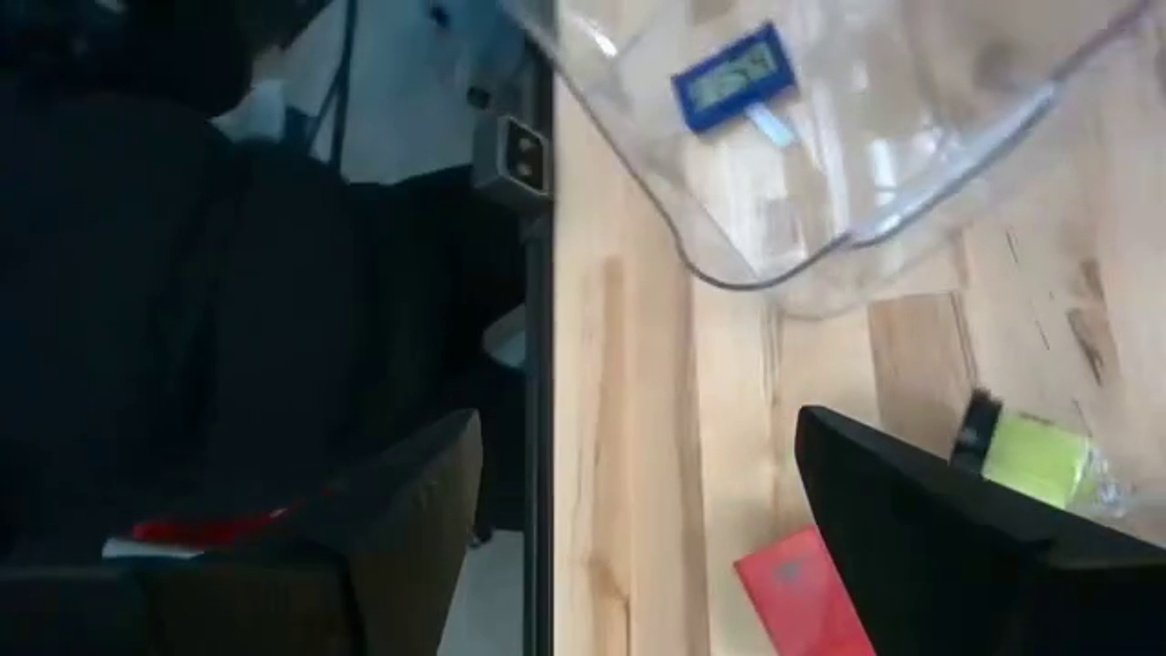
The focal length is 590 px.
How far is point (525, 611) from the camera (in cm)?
34.5
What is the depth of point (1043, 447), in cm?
20.7
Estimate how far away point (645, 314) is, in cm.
34.1
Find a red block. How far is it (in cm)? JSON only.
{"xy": [798, 587], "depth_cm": 24.4}
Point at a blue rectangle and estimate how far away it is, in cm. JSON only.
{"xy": [733, 73], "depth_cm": 32.4}
